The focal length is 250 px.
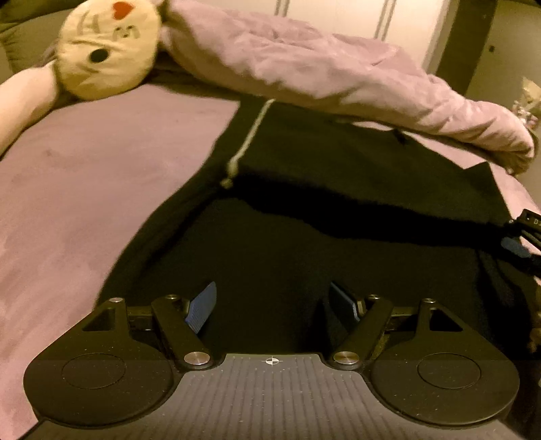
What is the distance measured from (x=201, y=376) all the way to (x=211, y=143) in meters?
0.341

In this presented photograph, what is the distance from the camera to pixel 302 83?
44.0cm

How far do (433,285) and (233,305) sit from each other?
0.201 m

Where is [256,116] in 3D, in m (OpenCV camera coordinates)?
(-0.022, -0.153, 0.347)

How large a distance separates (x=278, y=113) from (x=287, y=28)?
0.662 m

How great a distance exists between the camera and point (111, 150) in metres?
0.302

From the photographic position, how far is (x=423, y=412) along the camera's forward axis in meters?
0.035

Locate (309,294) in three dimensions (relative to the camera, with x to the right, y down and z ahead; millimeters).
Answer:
(29, 56, 186)

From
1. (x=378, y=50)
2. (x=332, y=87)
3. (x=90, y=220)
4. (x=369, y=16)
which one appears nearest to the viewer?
(x=90, y=220)

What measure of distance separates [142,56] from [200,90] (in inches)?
6.79

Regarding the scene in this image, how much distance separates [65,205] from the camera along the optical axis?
216 millimetres

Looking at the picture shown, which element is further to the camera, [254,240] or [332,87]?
[332,87]

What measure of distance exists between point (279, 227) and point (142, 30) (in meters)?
0.555

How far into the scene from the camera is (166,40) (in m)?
0.423

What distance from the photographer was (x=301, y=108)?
445 millimetres

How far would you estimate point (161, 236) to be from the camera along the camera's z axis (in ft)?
0.636

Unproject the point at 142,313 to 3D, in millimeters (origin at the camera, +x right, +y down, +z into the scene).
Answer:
(-51, 36, 86)

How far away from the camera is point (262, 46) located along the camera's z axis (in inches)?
17.99

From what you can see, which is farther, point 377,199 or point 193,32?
point 193,32

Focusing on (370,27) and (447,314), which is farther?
(370,27)

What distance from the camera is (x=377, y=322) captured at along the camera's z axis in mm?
79

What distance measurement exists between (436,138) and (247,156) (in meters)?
0.544

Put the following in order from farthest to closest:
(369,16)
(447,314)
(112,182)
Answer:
(369,16) > (112,182) > (447,314)
